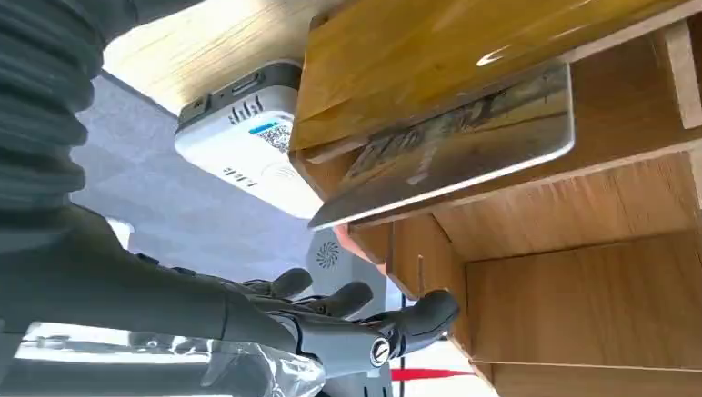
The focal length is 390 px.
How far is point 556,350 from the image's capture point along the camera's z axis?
0.172 meters

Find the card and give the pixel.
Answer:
(456,141)

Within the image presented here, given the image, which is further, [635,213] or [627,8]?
[635,213]

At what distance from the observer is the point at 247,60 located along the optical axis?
184 millimetres

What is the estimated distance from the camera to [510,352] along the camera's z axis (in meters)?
0.182

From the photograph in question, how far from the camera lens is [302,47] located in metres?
0.176

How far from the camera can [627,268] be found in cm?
17.2

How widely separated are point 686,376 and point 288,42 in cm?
22.3

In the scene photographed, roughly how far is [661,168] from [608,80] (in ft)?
0.203

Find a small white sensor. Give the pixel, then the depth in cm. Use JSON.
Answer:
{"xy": [250, 137], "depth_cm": 19.6}

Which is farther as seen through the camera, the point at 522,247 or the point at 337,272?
the point at 337,272

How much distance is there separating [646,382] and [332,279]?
112.0 centimetres

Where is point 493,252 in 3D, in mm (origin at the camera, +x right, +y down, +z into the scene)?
(73, 28, 203)

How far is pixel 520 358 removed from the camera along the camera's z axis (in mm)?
178

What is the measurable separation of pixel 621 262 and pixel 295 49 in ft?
0.568

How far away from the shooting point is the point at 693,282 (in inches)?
6.19

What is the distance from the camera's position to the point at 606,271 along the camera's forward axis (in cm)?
17.5

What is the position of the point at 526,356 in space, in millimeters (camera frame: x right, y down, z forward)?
(80, 72, 177)
